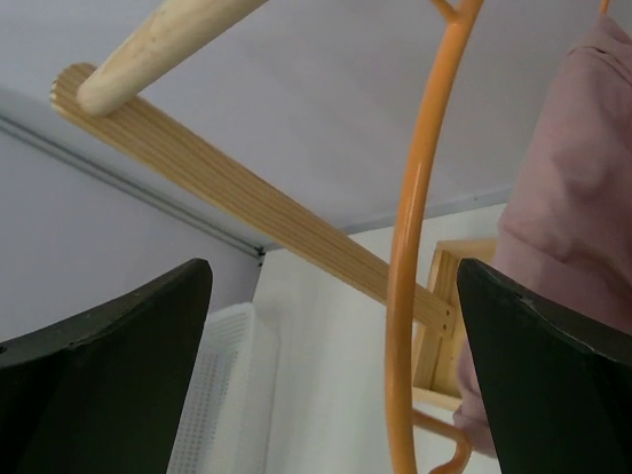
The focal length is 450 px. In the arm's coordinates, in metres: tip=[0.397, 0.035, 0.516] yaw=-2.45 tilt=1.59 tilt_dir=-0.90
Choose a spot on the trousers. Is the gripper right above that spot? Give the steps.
Trousers: at (597, 257)
Spot straight below the gripper: (389, 300)
Gap right in the image ≈ 0.061 m
Gap up in the image ≈ 0.041 m
Image right, in the arm's axes = (cos(yaw), sin(yaw)) = (cos(-2.45), sin(-2.45)) = (-0.770, -0.638)
Image up, in the arm's axes = (-sin(yaw), cos(yaw)) = (0.638, -0.770)
Move = gap right × image right + gap up × image up = 0.061 × (-0.770, -0.638) + 0.041 × (0.638, -0.770) = (-0.021, -0.070) m
New position = tip + move = (0.397, 0.035) + (-0.021, -0.070) = (0.376, -0.035) m
Length of the move = √((-0.021)² + (-0.070)²) = 0.073 m
Lined up (within 0.02 m)? 0.073 ≥ 0.02, so no
